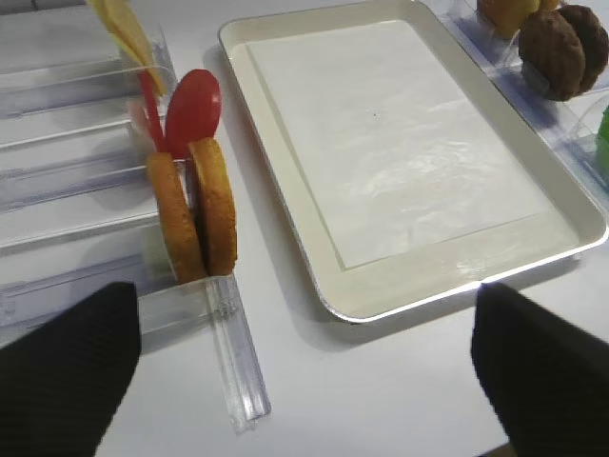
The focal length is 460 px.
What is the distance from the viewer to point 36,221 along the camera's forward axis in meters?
0.380

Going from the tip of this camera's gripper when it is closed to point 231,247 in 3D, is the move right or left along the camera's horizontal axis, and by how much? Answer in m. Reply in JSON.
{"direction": "left", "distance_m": 0.047}

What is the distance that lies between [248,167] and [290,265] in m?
0.108

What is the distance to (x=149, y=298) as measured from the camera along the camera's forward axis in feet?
1.144

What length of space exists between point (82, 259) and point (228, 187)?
15.5 cm

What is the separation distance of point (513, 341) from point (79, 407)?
9.0 centimetres

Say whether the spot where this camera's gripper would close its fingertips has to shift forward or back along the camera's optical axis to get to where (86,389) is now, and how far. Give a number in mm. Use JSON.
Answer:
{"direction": "back", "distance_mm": 26}

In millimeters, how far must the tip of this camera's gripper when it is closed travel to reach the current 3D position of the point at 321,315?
237

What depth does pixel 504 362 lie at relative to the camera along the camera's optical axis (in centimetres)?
10.4

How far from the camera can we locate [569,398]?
0.266 feet

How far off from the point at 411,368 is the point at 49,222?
0.305 m

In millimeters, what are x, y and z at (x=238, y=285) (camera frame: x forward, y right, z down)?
(361, -52, 61)

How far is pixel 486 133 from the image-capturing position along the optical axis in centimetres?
47.1

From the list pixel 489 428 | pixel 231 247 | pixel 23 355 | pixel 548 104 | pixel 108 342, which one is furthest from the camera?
pixel 548 104

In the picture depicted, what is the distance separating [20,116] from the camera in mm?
444

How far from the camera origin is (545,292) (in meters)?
0.374

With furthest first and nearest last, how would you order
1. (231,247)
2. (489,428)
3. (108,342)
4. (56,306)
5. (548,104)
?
(548,104) → (56,306) → (489,428) → (231,247) → (108,342)

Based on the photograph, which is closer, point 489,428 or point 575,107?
point 489,428

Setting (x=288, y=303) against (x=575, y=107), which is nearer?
(x=288, y=303)

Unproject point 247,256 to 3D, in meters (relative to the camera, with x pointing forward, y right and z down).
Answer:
(0.375, -0.047, 0.040)

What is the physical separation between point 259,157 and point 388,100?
6.12 inches

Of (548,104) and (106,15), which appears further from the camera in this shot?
(548,104)

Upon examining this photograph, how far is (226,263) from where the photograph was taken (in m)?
0.297

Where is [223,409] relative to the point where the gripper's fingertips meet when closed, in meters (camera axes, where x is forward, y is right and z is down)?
(0.188, -0.055, 0.106)

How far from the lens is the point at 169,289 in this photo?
1.161 ft

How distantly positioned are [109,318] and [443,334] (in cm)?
29.5

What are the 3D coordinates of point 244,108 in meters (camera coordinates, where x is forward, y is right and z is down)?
(0.472, -0.062, -0.100)
